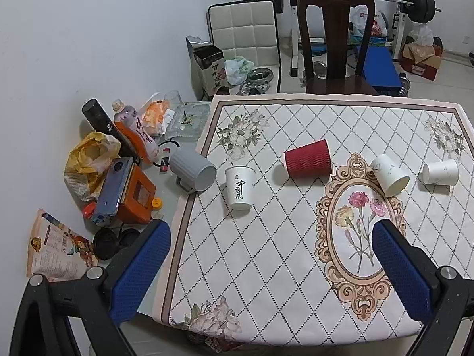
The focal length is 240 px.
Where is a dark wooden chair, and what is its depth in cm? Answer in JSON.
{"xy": [336, 39], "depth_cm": 118.1}
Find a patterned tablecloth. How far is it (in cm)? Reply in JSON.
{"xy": [268, 257], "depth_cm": 48.1}
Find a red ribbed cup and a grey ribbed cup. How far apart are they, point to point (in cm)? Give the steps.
Red ribbed cup: pixel (307, 159), depth: about 54.5 cm
Grey ribbed cup: pixel (194, 172), depth: about 54.8 cm
Offset across the image: about 26.2 cm
Depth offset = 54.8 - 54.5 = 0.3 cm
Straight-line distance = sqrt(offset across the image^2 + depth offset^2) = sqrt(26.2^2 + 0.3^2) = 26.2 cm
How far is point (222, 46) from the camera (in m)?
1.389
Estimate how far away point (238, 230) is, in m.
0.526
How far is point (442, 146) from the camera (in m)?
0.602
